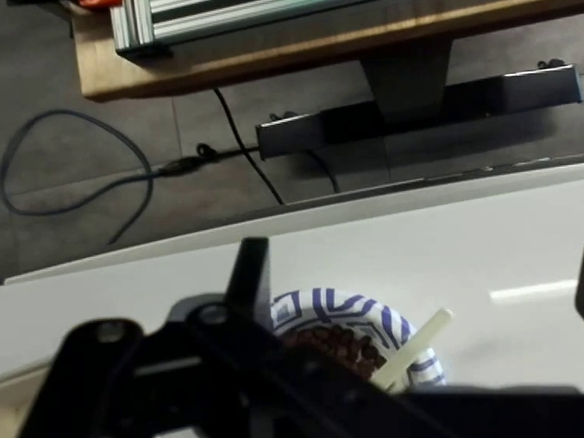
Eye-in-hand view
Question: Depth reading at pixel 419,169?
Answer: Pixel 419,169 sits 123.0 cm from the camera.

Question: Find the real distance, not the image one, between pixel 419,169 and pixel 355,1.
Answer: In the real scene, pixel 419,169 and pixel 355,1 are separated by 79.8 cm, point to point.

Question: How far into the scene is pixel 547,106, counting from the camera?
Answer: By my estimate, pixel 547,106 is 106.7 cm from the camera.

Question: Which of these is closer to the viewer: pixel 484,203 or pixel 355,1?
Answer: Out of pixel 484,203 and pixel 355,1, closest to the camera is pixel 484,203.

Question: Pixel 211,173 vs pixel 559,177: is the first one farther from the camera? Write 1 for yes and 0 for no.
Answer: 1

